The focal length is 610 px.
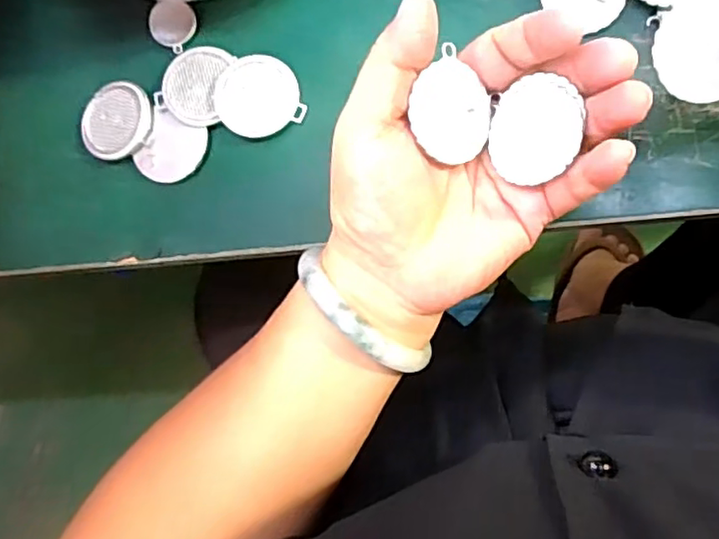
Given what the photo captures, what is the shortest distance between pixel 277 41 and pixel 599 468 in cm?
24.7

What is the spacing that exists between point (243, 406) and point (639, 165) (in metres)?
0.20

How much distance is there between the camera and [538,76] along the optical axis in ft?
0.75

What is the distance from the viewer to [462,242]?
0.747 feet

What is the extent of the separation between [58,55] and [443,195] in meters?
0.23

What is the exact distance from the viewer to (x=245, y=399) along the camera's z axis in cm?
25.6

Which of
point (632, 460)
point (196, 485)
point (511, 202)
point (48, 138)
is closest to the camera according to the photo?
point (632, 460)

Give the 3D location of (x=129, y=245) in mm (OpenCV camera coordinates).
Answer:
(-112, -12, 324)

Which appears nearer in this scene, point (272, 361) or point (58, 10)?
point (272, 361)

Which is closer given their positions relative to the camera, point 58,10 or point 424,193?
point 424,193

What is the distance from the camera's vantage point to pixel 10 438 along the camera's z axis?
49.21 inches

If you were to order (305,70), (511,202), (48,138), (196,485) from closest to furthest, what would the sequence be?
(511,202) < (196,485) < (305,70) < (48,138)

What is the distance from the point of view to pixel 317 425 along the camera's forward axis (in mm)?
248

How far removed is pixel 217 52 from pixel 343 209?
14.2 centimetres

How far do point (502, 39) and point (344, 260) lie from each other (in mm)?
103

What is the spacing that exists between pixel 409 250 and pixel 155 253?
153mm

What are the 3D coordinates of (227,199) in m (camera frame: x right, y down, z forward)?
(-0.063, -0.035, 0.315)

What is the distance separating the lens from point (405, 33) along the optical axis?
0.21m

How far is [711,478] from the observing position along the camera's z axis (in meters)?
0.18

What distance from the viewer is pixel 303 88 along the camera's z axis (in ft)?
1.00

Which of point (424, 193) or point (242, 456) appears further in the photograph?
point (242, 456)

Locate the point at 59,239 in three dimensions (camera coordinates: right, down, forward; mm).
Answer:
(-150, -16, 337)

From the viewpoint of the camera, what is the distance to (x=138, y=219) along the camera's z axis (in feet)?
1.06
